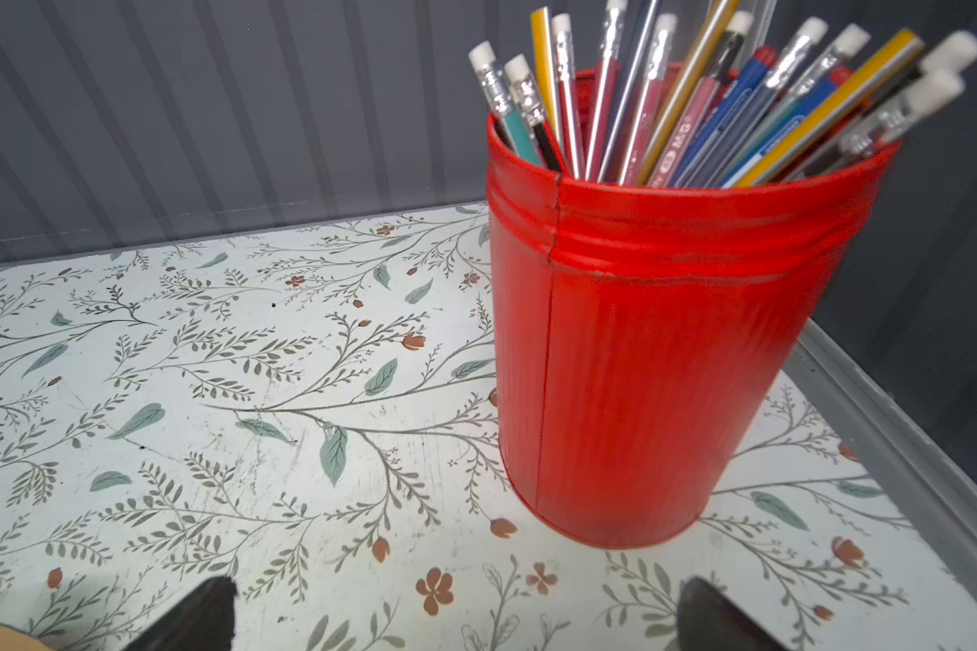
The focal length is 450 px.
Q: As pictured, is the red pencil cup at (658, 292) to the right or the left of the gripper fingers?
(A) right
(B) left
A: A
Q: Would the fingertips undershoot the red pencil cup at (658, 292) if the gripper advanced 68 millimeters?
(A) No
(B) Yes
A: A
